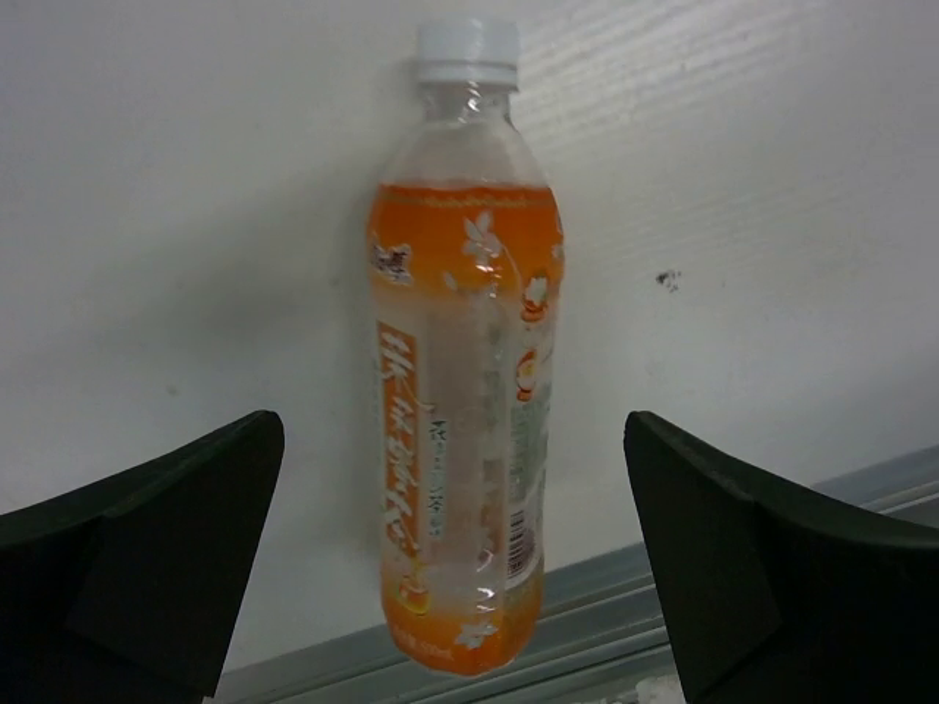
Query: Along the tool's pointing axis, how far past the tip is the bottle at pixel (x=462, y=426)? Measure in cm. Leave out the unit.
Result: 2.0
